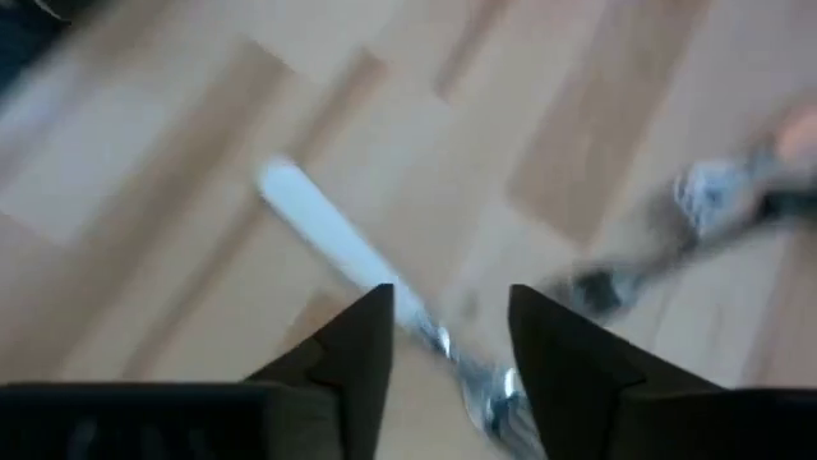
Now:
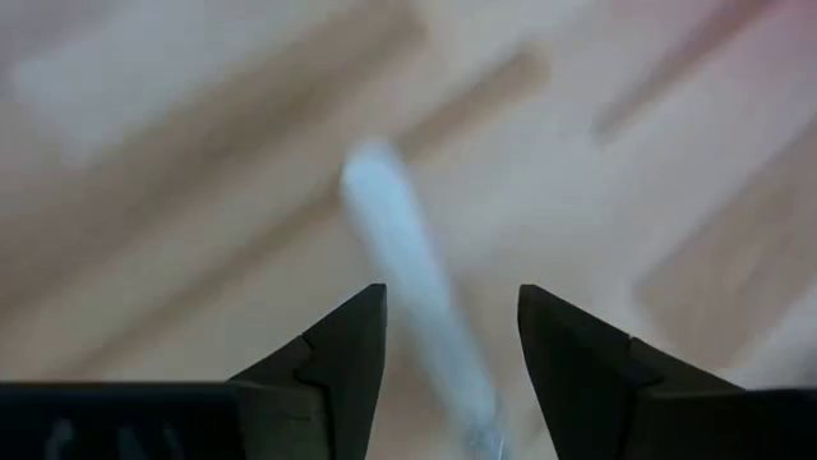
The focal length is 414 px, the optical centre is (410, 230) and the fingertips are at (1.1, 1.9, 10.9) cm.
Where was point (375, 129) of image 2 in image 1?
[273, 148]
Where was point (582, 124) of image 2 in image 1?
[424, 87]
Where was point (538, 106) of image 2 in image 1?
[386, 90]
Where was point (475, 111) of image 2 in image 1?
[341, 110]
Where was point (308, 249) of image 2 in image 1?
[257, 248]
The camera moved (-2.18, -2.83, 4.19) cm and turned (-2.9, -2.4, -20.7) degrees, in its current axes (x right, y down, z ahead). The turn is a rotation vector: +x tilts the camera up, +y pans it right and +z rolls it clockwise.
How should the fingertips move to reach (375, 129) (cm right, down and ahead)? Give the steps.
Same point in image 1: (273, 148)
Lens distortion: small
Corrected for the turn = (273, 148) rotated by (2.9, 2.4, 20.7) degrees = (331, 87)
Shift in x = 331 - 375 = -44 px
Pixels from centre = 331 - 410 = -79 px
Depth = (focal length * move right - pixels from centre * move ahead) / shift = (414 * (-2.18) - (-79) * 4.19) / (-44) = (-902.52 - (-331.01)) / (-44) = -571.51 / (-44) = 13.0 cm
Right of the camera = (x - centre x) * depth / focal length = (375 - 410) * 13.0 / 414 = -1.1 cm
Down from the camera = (y - centre y) * depth / focal length = (129 - 230) * 13.0 / 414 = -3.2 cm
Offset = (right, down, depth) - fingertips = (-1.1, -3.2, 13.0) - (1.1, 1.9, 10.9) = (-2.2, -5.1, 2.1) cm
Between the fingers? no
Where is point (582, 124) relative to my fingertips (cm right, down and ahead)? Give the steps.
Same point in image 1: (424, 87)
Lens distortion: small
Corrected for the turn = (424, 87) rotated by (2.9, 2.4, 20.7) degrees = (496, 81)
Shift in x = 496 - 582 = -86 px
Pixels from centre = 496 - 410 = 86 px
Depth = (focal length * move right - pixels from centre * move ahead) / shift = (414 * (-2.18) - 86 * 4.19) / (-86) = (-902.52 - 360.34) / (-86) = -1262.86 / (-86) = 14.7 cm
Right of the camera = (x - centre x) * depth / focal length = (582 - 410) * 14.7 / 414 = 6.1 cm
Down from the camera = (y - centre y) * depth / focal length = (124 - 230) * 14.7 / 414 = -3.8 cm
Offset = (right, down, depth) - fingertips = (6.1, -3.8, 14.7) - (1.1, 1.9, 10.9) = (5.0, -5.7, 3.8) cm
Between the fingers? no
